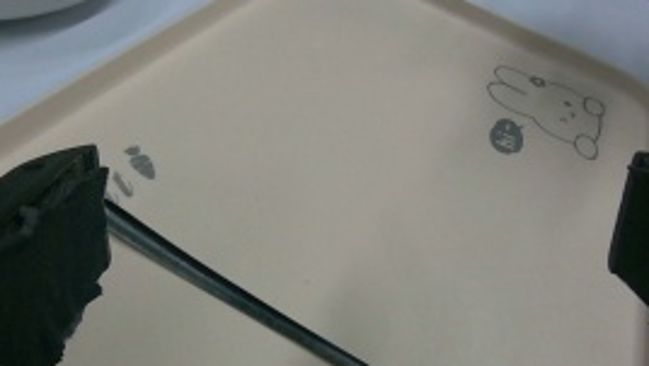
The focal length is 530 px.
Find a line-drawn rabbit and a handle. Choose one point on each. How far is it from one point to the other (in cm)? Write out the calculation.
Line-drawn rabbit: at (550, 110), depth ~ 31.8 cm
Handle: at (255, 306), depth ~ 18.5 cm
Gap in the image plane ~ 18.3 cm
Depth gap = 31.8 - 18.5 = 13.3 cm
Straight-line distance = sqrt(gap in the image plane**2 + depth gap**2) = sqrt(18.3**2 + 13.3**2) = 22.6 cm
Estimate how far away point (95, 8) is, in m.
0.296
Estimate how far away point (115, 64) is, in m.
0.246
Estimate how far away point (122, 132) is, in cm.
23.0
